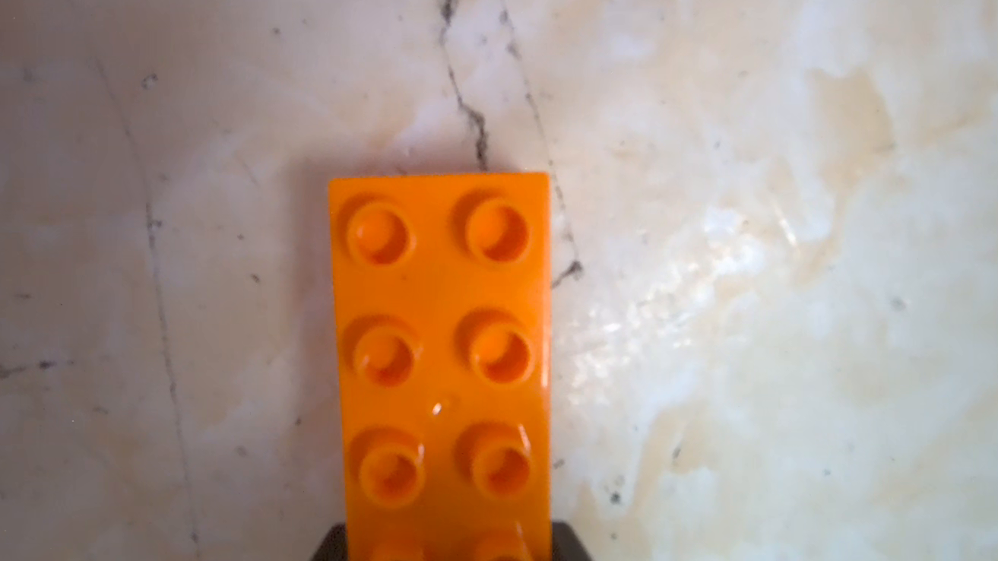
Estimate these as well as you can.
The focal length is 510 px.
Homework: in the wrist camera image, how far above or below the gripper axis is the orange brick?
Up by 0.040 m
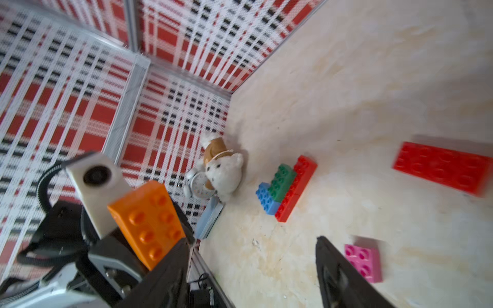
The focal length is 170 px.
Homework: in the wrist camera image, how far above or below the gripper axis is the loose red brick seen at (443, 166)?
Up by 0.003 m
